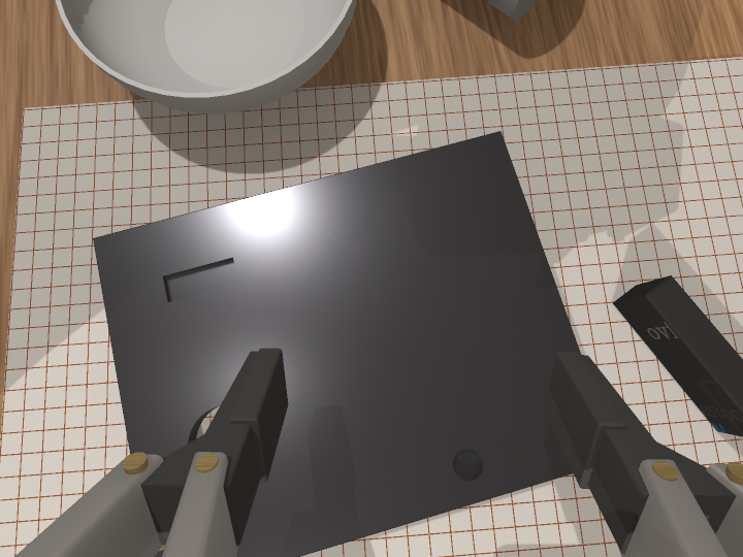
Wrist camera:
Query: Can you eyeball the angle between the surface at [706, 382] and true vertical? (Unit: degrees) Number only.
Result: 0
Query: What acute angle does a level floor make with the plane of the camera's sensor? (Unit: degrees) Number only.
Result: 10
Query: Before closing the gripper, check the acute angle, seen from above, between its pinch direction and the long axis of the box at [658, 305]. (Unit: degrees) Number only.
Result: 54
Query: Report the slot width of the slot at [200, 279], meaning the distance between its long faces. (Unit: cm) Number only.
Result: 1
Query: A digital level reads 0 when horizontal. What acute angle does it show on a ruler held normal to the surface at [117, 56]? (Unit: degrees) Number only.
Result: 38
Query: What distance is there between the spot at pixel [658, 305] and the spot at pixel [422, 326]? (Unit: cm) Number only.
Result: 9
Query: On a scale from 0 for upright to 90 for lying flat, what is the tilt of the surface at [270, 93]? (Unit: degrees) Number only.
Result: 9
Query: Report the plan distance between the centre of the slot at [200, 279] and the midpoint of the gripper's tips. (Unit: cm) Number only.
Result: 9
